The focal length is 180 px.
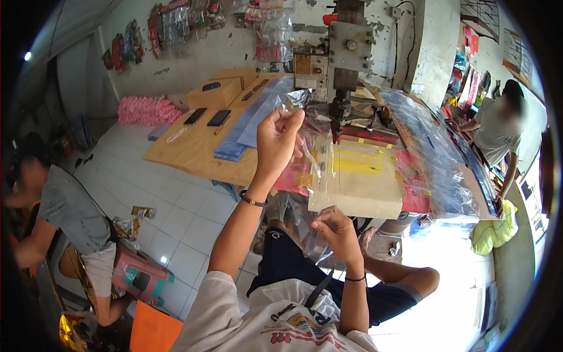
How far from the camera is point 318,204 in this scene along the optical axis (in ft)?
1.666

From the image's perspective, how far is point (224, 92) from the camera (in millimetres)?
857

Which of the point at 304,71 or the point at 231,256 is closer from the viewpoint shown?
the point at 231,256

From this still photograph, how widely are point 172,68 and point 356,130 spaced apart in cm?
260.0

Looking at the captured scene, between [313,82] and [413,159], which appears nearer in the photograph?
[413,159]

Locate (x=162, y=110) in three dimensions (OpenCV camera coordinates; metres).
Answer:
(-1.869, -1.016, 2.365)

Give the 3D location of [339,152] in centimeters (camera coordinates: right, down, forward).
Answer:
(22.6, -7.6, 63.2)

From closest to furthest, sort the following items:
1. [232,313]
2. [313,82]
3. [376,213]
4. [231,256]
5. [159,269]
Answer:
[232,313] < [231,256] < [376,213] < [313,82] < [159,269]

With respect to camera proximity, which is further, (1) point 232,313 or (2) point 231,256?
(2) point 231,256

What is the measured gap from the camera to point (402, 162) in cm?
58.1

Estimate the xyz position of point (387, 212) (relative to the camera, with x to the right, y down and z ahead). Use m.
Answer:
(0.337, 0.122, 0.473)

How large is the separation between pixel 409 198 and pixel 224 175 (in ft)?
2.047

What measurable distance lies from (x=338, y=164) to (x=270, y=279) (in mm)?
449

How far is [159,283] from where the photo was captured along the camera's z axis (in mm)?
869

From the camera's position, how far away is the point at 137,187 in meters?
1.540

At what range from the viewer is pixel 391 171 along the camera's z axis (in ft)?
1.830

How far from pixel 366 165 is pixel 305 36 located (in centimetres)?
152.1

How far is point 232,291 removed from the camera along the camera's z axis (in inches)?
11.05

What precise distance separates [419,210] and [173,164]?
2.961 feet

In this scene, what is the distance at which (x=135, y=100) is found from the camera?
2.360 meters

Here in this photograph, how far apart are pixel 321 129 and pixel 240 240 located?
0.823ft

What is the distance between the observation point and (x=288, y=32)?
1343 millimetres

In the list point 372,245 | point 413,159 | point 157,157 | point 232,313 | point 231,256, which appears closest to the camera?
point 232,313
